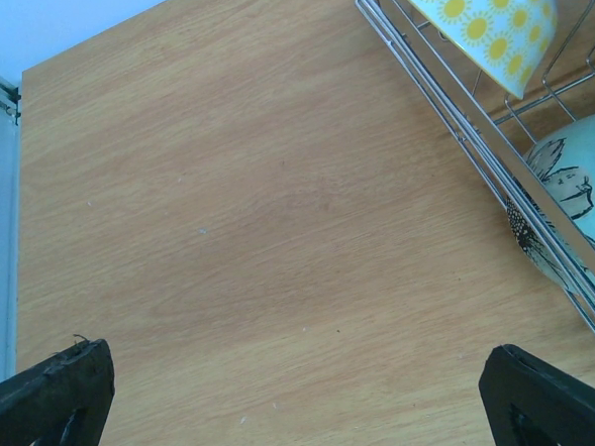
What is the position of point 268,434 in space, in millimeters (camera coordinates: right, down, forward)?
(-20, 148, 274)

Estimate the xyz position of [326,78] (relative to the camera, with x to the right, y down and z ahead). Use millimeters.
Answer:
(27, -134, 366)

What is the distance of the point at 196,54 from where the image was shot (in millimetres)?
424

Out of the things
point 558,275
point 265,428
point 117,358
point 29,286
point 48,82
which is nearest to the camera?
point 558,275

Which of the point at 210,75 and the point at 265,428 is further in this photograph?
the point at 210,75

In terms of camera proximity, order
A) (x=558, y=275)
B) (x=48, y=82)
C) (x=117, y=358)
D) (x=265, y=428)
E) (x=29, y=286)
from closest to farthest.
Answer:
(x=558, y=275)
(x=265, y=428)
(x=117, y=358)
(x=29, y=286)
(x=48, y=82)

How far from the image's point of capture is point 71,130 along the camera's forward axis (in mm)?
439

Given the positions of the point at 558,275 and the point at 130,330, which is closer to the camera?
the point at 558,275

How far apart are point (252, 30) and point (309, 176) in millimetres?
189

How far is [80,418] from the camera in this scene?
0.270 feet

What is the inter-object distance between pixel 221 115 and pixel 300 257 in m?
0.169

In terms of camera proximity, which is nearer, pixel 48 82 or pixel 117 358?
pixel 117 358

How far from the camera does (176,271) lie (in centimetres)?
33.9

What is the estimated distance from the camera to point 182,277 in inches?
13.20

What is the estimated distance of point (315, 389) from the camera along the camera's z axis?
0.276 m

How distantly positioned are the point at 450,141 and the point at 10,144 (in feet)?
1.712

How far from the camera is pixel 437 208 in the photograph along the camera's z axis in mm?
297

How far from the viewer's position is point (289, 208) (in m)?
0.331

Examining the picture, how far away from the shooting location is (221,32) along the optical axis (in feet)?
1.393

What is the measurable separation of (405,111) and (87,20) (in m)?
0.399

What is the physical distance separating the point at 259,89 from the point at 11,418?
1.179 ft

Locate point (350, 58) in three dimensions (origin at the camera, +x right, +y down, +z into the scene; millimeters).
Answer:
(49, -153, 366)

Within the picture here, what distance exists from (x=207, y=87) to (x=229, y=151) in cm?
8.6
